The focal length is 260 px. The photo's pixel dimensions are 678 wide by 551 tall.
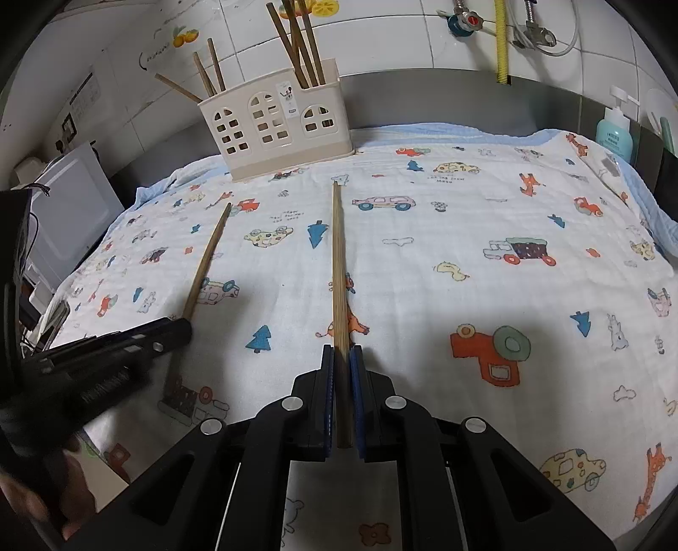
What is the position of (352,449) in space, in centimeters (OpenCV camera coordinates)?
(0.6, 7.0, 9.7)

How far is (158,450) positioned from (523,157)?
0.468 m

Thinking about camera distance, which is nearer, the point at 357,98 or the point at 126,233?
the point at 357,98

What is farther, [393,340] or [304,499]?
[393,340]

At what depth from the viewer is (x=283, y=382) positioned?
12.7 cm

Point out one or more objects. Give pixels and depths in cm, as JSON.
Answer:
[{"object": "holder", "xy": [275, 127], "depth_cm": 29.0}, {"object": "printed cloth", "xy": [466, 212], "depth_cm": 18.9}]

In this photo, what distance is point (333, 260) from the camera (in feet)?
0.579

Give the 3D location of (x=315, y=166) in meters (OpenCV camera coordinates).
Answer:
(-0.030, -0.158, 0.314)

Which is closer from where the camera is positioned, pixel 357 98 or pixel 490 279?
pixel 490 279

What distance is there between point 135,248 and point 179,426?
0.318 m

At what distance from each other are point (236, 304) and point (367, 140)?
32.3cm

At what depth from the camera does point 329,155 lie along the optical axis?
324mm

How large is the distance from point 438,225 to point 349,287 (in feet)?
0.286

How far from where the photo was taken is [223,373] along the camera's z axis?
0.137m

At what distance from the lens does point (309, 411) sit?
78 millimetres

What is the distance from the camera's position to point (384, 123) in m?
0.371

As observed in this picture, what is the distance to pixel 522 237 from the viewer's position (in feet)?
0.518

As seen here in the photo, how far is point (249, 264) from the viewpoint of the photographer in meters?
0.201
